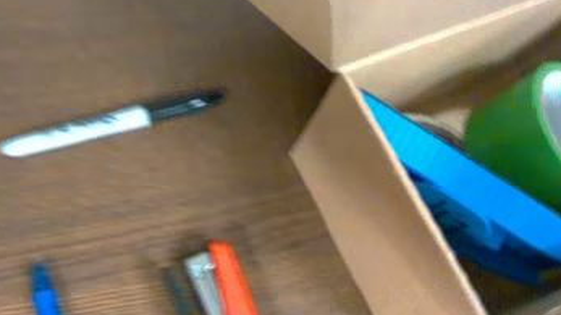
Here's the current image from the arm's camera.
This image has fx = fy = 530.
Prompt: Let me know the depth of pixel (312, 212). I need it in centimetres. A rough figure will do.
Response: around 33 cm

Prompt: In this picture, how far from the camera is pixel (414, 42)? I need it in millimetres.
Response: around 262 mm

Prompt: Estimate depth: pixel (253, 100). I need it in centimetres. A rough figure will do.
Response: around 35 cm

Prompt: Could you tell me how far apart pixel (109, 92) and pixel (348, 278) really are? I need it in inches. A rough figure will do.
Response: around 7 in

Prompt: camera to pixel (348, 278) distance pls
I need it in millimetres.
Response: around 318 mm

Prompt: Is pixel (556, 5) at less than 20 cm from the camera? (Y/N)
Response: N

